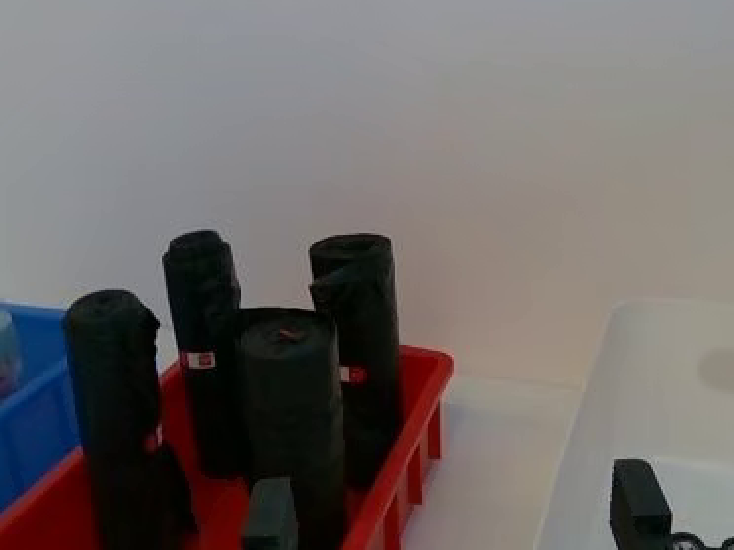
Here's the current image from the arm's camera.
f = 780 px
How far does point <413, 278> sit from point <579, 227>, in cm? Just about 13.7 cm.
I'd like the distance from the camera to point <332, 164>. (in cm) 59.2 cm.
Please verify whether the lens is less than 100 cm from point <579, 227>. Yes.
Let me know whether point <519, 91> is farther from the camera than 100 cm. No.
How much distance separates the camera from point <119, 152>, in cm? The camera is 66.0 cm from point <119, 152>.
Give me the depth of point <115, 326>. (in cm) It's about 37.2 cm away.
